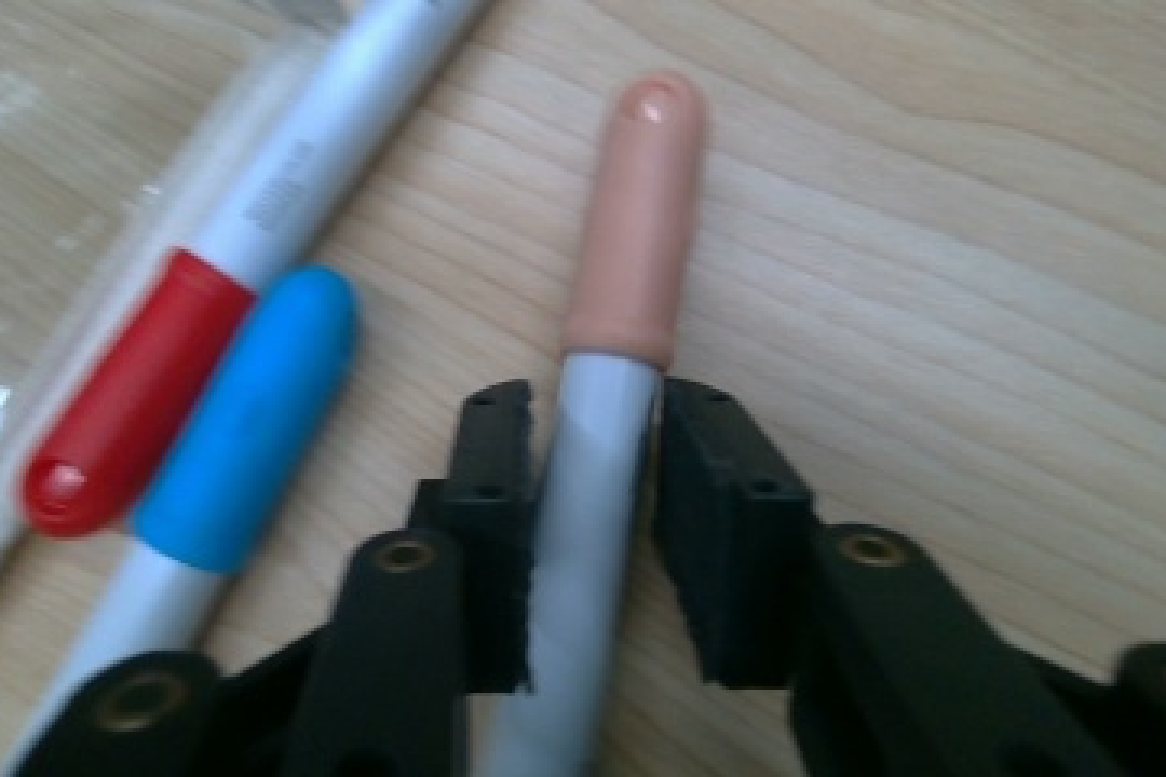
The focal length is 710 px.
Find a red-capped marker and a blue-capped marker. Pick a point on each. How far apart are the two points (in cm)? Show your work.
Red-capped marker: pixel (131, 419), depth ≈ 10.5 cm
Blue-capped marker: pixel (244, 422), depth ≈ 10.2 cm
Gap in the image plane ≈ 1.8 cm
Depth gap = 10.5 − 10.2 = 0.3 cm
Total distance = √(gap in the image plane² + depth gap²) = √(1.8² + 0.3²) = 1.8 cm
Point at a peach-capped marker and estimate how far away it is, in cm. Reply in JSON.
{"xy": [610, 373], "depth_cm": 8.6}
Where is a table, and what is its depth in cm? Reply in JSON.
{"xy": [983, 244], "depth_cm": 11.4}
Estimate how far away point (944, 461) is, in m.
0.110
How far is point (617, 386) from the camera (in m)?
0.086
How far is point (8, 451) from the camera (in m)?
0.111
